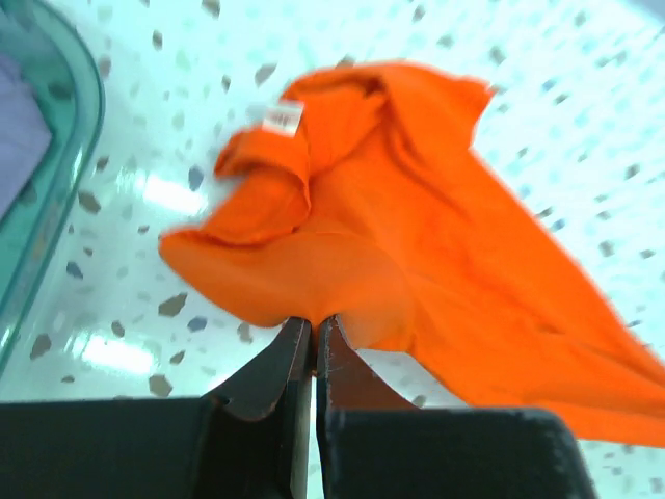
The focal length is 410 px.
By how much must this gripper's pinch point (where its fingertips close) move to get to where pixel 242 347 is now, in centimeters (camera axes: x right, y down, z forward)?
(-7.6, 5.8, 20.3)

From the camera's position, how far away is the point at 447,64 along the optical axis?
1.375 feet

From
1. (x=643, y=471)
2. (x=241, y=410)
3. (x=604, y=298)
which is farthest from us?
(x=643, y=471)

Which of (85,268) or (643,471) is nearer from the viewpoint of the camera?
(85,268)

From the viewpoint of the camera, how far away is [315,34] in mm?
383

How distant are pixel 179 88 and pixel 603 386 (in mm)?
498

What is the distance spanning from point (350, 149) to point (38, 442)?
0.353 meters

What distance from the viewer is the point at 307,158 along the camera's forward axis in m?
0.336

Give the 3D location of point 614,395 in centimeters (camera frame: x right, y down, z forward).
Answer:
(28.3, 14.7, 41.2)

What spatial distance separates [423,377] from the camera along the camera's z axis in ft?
1.293

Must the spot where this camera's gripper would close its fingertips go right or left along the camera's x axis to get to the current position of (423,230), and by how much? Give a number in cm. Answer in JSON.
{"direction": "right", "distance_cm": 9.0}

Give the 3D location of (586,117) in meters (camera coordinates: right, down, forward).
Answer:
(0.287, -0.156, 0.465)

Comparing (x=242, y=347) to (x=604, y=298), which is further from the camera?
(x=604, y=298)

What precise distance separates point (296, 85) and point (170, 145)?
0.120 m

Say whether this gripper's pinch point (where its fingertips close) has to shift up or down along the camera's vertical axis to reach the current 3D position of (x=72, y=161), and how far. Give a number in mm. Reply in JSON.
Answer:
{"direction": "up", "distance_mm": 82}

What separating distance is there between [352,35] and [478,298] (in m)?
0.286

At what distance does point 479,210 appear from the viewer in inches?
15.76

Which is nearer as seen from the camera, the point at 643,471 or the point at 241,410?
the point at 241,410

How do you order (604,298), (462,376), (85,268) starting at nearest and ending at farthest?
(85,268), (462,376), (604,298)

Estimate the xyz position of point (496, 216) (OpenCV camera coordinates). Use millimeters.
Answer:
(158, -36, 408)

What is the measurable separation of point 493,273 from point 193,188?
0.292 metres

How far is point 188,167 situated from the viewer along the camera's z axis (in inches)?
13.65

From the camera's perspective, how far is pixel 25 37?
12.13 inches

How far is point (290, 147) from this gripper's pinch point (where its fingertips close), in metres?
0.210

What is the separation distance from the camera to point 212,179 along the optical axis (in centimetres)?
35.1

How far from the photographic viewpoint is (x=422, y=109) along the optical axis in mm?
368

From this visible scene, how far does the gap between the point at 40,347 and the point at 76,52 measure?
0.219 m
